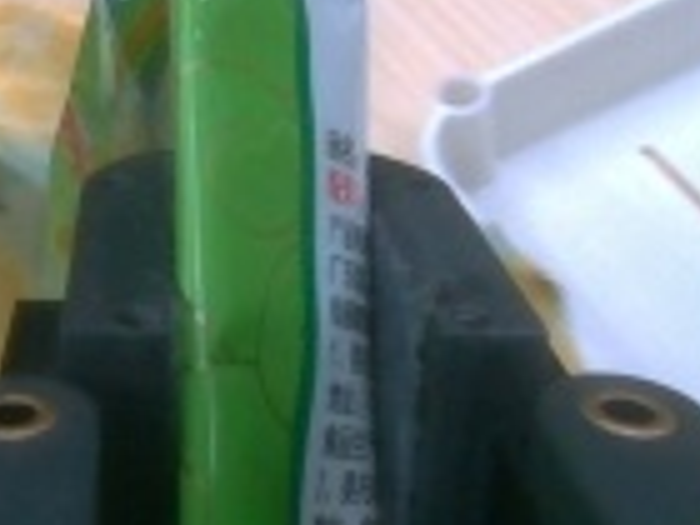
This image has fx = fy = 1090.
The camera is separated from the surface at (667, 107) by 363 mm.
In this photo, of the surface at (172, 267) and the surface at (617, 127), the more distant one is the surface at (617, 127).
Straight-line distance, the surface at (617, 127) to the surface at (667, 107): 17 mm.
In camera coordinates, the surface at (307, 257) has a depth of 84 mm.
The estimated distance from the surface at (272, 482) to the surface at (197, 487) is 6 mm.
